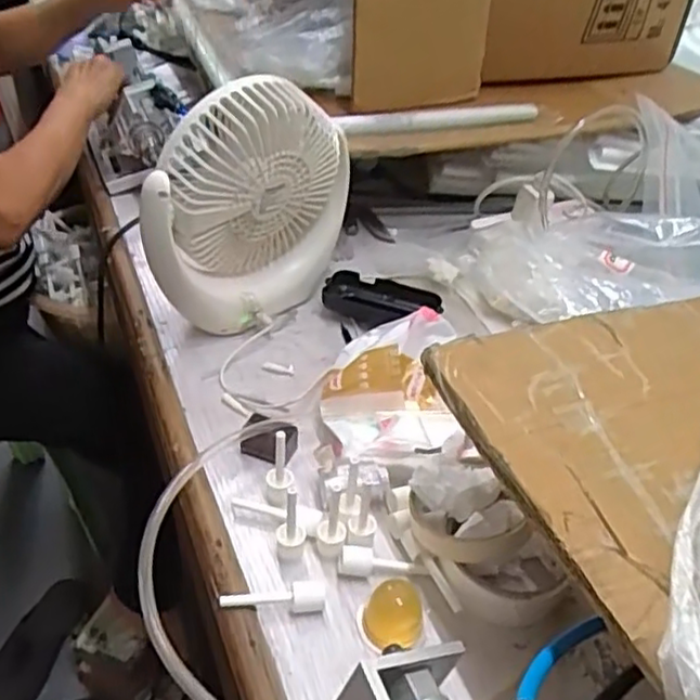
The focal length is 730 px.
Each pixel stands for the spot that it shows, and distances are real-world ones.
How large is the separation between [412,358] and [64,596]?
0.90 meters

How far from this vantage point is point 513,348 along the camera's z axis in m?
0.45

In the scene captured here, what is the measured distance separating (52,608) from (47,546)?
0.26 m

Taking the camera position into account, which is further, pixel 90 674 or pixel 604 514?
pixel 90 674

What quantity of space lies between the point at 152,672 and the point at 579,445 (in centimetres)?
92.3

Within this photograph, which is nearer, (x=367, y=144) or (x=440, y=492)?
(x=440, y=492)

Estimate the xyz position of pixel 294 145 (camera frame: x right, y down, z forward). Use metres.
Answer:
(-0.047, -0.172, 0.613)

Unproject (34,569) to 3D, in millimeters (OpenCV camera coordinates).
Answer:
(-601, 418, 1382)

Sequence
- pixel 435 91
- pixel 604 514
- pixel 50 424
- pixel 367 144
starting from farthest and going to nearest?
pixel 50 424
pixel 435 91
pixel 367 144
pixel 604 514

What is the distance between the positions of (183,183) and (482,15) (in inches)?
16.43

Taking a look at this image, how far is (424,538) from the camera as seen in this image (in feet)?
1.55

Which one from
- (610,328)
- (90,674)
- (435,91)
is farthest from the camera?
(90,674)

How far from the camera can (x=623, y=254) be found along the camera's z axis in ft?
2.23

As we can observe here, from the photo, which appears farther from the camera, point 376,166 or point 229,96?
point 376,166

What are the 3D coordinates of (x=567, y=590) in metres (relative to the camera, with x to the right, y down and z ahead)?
(0.133, 0.147, 0.446)

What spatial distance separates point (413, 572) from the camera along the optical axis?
19.10 inches

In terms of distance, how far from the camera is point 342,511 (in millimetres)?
500

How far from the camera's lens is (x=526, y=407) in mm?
405

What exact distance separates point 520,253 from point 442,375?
307 mm

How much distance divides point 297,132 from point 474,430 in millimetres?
325

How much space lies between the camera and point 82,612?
3.848 feet

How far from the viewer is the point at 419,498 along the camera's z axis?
0.49 m

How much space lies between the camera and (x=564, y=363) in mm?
437
